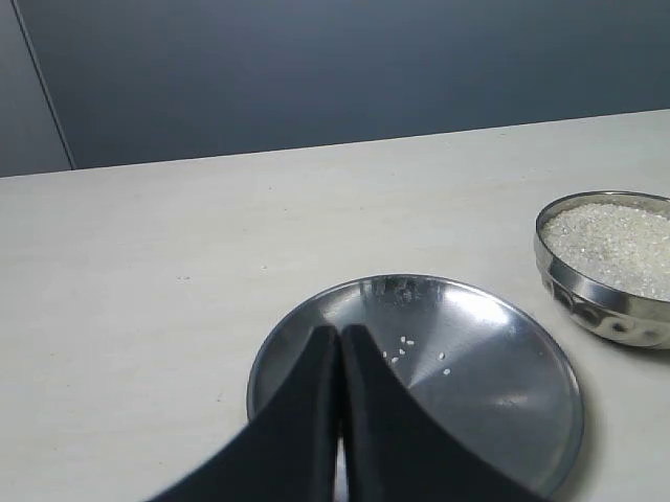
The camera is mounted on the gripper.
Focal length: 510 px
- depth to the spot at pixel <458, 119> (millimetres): 976
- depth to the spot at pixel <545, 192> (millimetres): 545
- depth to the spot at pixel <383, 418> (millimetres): 77
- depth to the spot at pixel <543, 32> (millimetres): 917
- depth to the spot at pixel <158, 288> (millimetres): 434
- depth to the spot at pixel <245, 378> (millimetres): 345
